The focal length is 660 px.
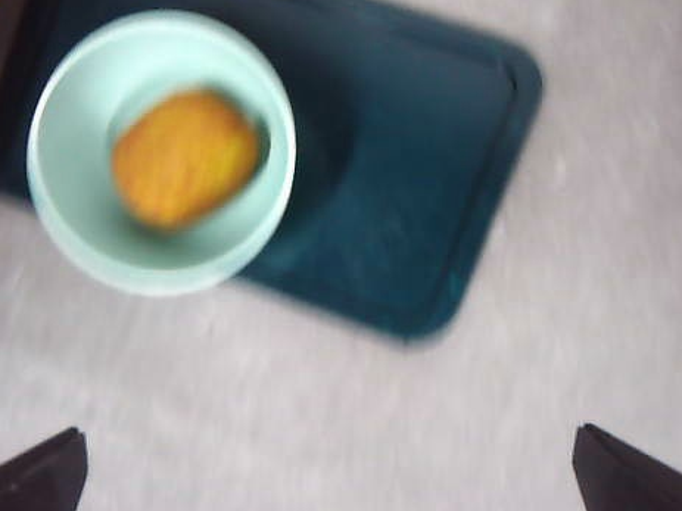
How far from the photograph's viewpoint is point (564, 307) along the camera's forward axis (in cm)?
33.9

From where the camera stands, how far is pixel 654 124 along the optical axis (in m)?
0.338

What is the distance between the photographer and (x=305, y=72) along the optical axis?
34.9cm

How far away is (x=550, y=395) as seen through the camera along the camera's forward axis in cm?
33.8

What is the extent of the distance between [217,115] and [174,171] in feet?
0.108

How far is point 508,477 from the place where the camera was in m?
0.339

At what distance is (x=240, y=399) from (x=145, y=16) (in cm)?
20.9

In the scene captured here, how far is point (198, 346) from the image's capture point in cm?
35.2

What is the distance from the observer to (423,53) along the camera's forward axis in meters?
0.343

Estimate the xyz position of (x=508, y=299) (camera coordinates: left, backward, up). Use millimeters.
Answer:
(-86, -341, -23)

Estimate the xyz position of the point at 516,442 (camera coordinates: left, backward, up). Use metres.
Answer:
(-0.090, -0.339, -0.096)

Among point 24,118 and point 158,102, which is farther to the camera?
point 24,118

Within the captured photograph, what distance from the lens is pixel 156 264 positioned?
31.0 cm

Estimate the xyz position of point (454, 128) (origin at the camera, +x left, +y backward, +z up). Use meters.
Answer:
(-0.057, -0.341, 0.064)

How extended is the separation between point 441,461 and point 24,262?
0.248 metres

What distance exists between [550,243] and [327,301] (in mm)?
117

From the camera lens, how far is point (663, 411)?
33.4 cm

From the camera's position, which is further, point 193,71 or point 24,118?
point 24,118

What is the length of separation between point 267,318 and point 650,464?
263mm

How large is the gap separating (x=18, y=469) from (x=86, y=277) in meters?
0.272

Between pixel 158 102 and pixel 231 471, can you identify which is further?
pixel 231 471
